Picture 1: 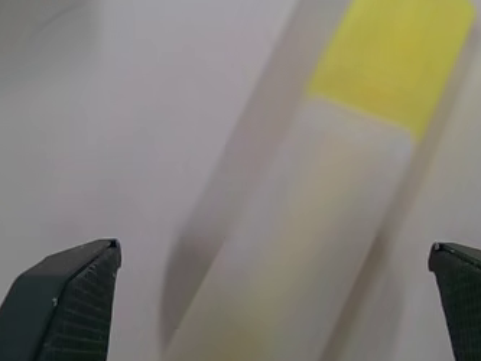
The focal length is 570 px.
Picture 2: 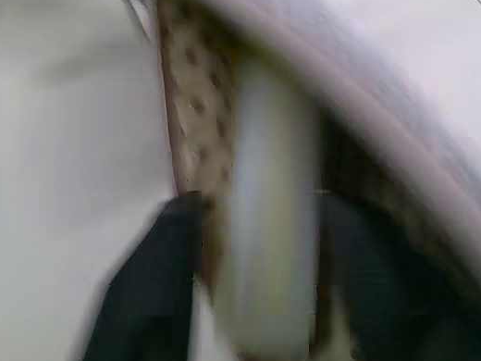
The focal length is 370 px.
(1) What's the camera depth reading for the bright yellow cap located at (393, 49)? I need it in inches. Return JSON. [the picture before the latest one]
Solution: {"estimate_in": 4.7}
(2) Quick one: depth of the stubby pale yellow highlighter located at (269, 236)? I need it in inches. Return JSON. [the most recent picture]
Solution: {"estimate_in": 4.1}
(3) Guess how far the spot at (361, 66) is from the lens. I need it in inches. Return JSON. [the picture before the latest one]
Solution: {"estimate_in": 4.6}
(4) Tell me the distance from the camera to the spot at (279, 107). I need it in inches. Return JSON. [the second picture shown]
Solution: {"estimate_in": 4.2}
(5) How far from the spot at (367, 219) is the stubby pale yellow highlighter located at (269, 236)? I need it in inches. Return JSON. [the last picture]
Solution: {"estimate_in": 1.4}
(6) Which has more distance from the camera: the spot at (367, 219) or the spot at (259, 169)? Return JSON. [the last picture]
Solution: {"estimate": "spot at (259, 169)"}
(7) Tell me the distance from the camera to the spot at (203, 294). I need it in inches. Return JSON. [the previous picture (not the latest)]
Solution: {"estimate_in": 4.1}
